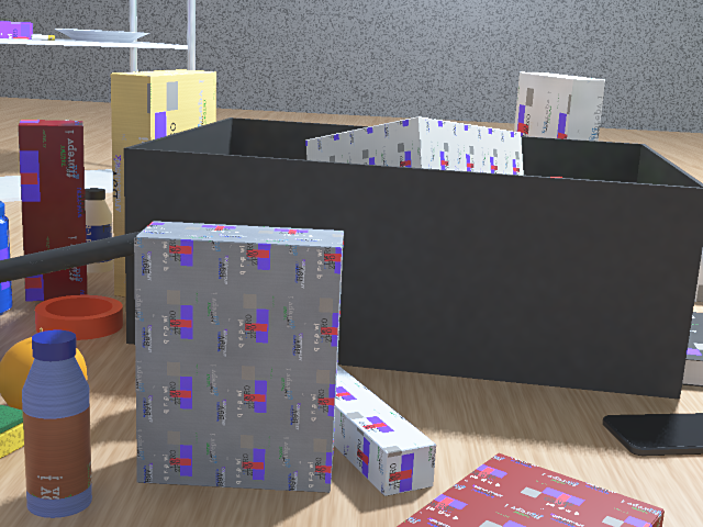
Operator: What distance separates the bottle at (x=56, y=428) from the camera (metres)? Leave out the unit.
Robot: 0.633
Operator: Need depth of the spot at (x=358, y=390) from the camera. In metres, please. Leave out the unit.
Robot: 0.812
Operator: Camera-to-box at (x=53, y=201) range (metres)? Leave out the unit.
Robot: 1.121
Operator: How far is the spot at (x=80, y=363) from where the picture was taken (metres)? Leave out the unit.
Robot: 0.808
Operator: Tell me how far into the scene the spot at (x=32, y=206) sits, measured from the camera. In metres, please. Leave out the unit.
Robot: 1.116
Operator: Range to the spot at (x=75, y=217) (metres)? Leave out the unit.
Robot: 1.134
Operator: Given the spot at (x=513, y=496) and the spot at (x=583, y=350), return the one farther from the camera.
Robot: spot at (x=583, y=350)
